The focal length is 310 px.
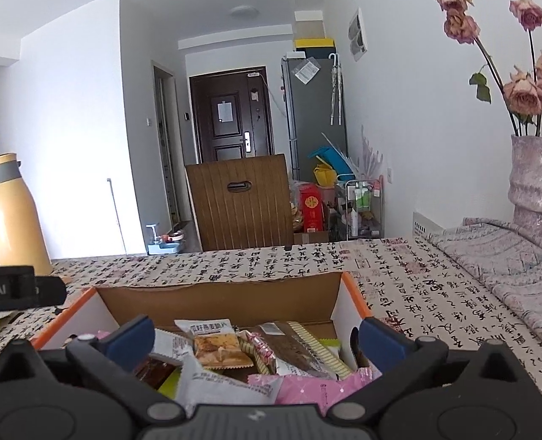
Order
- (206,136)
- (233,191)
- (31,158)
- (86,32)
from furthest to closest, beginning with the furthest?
(206,136), (31,158), (86,32), (233,191)

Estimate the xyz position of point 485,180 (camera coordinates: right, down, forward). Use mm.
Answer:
(706, -146, 859)

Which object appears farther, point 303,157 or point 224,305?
point 303,157

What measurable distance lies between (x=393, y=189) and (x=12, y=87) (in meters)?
3.79

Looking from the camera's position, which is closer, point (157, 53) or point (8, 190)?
point (8, 190)

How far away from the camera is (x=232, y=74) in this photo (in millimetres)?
4439

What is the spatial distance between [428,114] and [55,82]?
123.98 inches

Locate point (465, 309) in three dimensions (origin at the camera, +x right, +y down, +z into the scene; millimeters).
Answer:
(266, 115, 355)

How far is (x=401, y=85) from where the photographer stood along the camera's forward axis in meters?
1.44

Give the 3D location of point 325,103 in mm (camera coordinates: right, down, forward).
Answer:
(532, -1138, 2883)

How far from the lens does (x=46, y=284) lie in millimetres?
143

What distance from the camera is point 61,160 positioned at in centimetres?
254.8

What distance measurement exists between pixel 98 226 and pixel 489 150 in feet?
10.00

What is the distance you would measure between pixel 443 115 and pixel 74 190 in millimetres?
3019

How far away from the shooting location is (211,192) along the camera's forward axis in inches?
46.46

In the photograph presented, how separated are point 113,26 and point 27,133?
1409 millimetres

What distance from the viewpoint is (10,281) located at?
10.5 cm

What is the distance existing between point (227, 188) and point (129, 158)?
5.955 feet

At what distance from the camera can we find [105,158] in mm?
2562

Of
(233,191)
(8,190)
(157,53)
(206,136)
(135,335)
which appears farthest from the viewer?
(206,136)

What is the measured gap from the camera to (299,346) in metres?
0.29

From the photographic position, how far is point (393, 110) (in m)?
1.63

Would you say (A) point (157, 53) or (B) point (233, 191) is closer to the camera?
(B) point (233, 191)
